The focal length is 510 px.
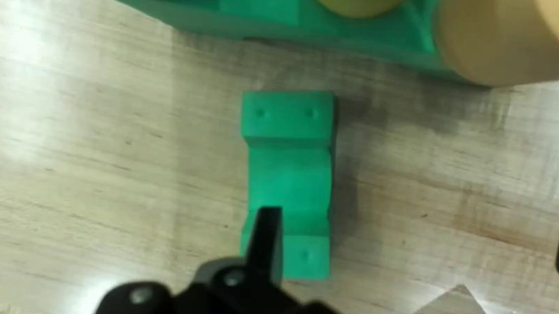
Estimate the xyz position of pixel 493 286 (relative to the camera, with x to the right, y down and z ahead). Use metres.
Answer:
(0.103, 0.063, 0.235)

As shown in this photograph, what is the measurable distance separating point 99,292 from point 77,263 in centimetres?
1.8

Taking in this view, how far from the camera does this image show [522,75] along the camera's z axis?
0.11 metres

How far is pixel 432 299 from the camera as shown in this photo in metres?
0.24

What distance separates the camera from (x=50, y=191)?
0.847 ft

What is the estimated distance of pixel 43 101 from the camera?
0.25 m

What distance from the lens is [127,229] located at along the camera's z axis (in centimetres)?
25.5

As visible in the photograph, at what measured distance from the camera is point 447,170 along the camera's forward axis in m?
0.23

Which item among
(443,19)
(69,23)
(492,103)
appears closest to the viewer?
(443,19)

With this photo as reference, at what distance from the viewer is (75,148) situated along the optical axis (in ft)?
0.83

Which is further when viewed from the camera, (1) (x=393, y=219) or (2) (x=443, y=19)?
(1) (x=393, y=219)

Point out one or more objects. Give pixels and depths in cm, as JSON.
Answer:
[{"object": "small notched green block", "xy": [290, 178], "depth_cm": 22.0}]

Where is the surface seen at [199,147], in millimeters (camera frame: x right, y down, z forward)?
(-38, -4, 247)

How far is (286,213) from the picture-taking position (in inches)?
8.65

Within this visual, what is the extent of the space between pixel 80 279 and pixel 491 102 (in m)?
0.22

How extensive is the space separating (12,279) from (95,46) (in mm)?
123

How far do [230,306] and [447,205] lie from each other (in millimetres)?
158

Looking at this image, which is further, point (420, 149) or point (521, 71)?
point (420, 149)
